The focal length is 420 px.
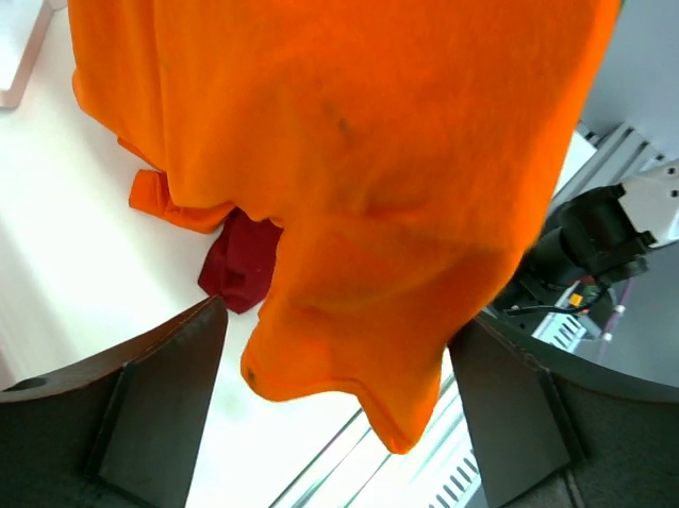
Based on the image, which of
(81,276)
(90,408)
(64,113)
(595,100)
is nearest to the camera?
(90,408)

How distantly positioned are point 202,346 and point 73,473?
6.0 centimetres

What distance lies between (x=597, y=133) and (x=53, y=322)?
78.5cm

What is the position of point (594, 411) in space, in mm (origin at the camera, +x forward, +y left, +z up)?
(64, -40, -25)

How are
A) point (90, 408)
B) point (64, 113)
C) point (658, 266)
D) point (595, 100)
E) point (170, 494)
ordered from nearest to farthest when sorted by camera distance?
point (90, 408) → point (170, 494) → point (64, 113) → point (658, 266) → point (595, 100)

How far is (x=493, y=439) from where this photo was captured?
0.106 meters

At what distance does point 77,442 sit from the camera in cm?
6.7

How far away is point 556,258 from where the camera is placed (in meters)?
0.445

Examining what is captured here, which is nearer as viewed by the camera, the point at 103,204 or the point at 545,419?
the point at 545,419

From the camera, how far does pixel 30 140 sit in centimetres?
43.3

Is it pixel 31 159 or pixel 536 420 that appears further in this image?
pixel 31 159

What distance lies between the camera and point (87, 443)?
0.228ft

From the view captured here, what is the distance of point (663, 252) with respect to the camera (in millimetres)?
551

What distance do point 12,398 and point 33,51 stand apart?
1.817 ft

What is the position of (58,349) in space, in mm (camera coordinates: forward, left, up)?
(365, 250, -85)

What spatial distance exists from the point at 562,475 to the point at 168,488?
0.089 metres

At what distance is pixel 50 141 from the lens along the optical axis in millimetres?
437

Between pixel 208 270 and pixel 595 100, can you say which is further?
pixel 595 100

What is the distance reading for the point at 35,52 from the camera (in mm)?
467

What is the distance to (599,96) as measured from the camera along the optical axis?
0.635 meters

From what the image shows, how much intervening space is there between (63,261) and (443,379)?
0.392m

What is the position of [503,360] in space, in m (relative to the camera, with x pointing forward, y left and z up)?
(0.100, -0.040, -0.026)

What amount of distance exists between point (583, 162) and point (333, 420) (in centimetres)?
49.8
